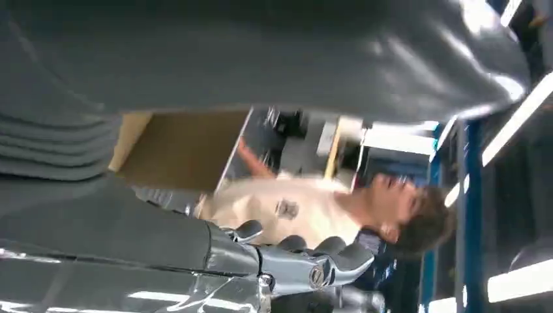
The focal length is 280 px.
Operator: How far is pixel column 200, row 115 from where the picture was taken? Roughly is fine.
Robot: 45cm.
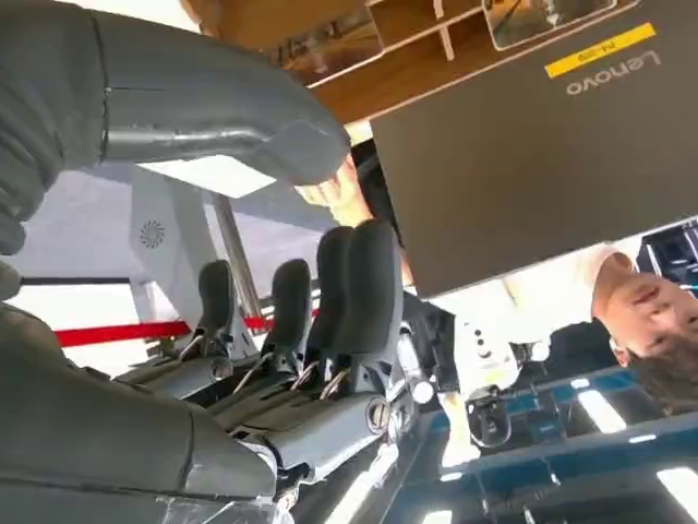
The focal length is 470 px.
Operator: How far is pixel column 564, row 134 from where the picture was taken? Roughly is fine.
Robot: 34cm.
